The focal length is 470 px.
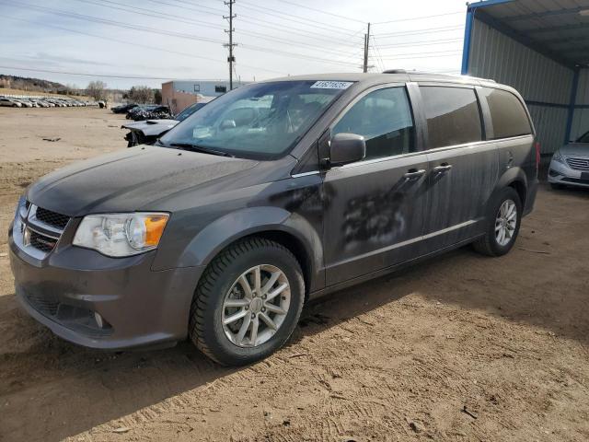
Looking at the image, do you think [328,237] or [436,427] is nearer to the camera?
[436,427]

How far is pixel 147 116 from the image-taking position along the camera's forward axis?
4303cm

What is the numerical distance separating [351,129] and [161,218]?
5.12 feet

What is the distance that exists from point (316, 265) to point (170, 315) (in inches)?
41.4

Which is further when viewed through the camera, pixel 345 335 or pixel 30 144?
pixel 30 144

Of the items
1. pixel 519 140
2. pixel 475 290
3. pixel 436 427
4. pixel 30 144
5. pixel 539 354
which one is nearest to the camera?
pixel 436 427

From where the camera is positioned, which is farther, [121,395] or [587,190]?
[587,190]

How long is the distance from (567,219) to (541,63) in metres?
9.98

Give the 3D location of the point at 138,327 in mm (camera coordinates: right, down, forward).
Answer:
(-843, 574, 2566)

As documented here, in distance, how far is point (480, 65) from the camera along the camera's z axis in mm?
12156

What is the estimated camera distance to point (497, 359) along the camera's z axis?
10.4ft

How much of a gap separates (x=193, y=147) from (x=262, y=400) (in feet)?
6.21

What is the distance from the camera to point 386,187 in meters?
3.59

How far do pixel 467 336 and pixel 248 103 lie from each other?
2.50 m

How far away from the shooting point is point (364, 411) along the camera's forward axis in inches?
103

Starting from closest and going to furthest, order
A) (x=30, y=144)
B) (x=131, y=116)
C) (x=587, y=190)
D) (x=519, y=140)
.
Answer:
(x=519, y=140) → (x=587, y=190) → (x=30, y=144) → (x=131, y=116)

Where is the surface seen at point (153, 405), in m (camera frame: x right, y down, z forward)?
(-0.79, 1.03, 2.65)

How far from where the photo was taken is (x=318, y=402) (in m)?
2.69

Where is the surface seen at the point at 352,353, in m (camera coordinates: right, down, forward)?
(0.40, 0.89, 3.22)

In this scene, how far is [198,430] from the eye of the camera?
8.07 feet

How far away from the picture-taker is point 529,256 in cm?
541

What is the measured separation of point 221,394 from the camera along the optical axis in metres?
2.75

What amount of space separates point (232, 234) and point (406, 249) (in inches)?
67.7
